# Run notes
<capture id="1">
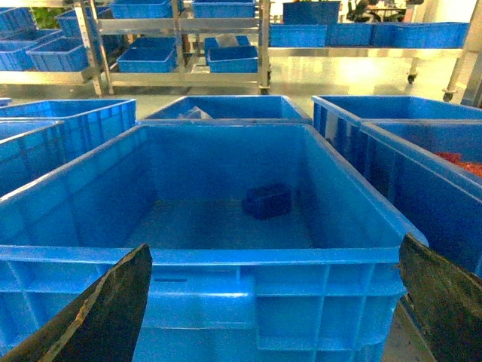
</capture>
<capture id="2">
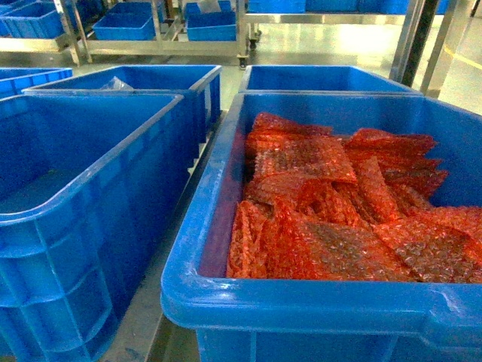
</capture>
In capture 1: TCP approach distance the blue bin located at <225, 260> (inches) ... 2.0
